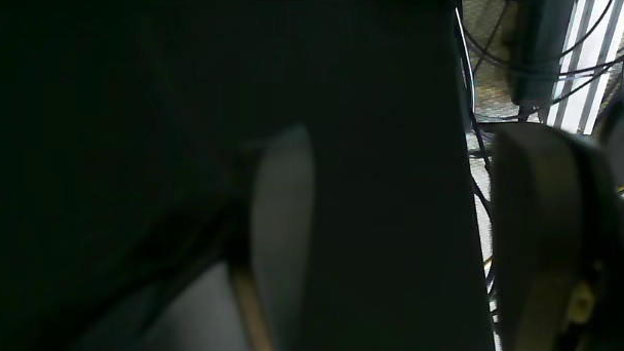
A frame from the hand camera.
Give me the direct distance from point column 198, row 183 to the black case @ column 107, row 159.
5.9 centimeters
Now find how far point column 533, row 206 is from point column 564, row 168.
0.8 centimeters
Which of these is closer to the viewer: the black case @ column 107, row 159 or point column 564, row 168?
point column 564, row 168
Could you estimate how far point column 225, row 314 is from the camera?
9.3 centimeters
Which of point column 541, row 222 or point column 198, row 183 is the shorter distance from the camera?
point column 541, row 222
